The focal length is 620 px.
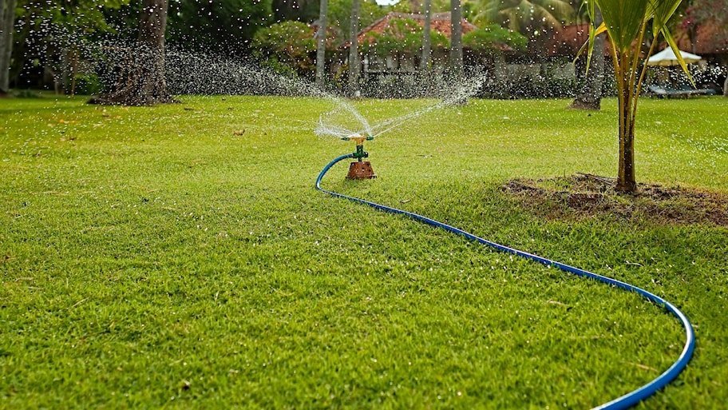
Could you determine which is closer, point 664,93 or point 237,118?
point 237,118

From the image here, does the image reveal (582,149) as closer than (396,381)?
No

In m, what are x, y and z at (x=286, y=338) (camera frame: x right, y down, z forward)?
(-0.28, 0.48, 2.24)

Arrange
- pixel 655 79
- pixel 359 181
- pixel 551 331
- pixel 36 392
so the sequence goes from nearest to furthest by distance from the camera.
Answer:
pixel 36 392 → pixel 551 331 → pixel 359 181 → pixel 655 79

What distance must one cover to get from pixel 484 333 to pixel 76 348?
1.45 meters

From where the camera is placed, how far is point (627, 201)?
3.82 meters

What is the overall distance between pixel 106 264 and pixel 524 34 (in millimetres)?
27079

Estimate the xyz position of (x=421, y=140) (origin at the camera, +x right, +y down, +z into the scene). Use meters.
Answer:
(0.80, -0.89, 8.57)

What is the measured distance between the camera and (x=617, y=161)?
248 inches

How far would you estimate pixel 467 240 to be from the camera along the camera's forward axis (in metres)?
3.41

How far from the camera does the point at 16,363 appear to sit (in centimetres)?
210

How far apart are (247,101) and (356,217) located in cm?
1080

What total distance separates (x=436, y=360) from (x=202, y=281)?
1.24 meters

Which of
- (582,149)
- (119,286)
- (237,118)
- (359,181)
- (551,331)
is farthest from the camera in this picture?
(237,118)

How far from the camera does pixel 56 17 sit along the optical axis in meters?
16.1

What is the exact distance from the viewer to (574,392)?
6.08ft

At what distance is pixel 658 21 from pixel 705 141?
16.5 feet

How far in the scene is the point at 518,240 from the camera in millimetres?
3365

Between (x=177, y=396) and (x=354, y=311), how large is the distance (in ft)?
2.66

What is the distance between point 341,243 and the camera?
3.39 meters

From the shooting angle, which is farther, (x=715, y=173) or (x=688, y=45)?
(x=688, y=45)

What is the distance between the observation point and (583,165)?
237 inches

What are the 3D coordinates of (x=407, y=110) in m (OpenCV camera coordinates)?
(0.85, -1.83, 12.12)
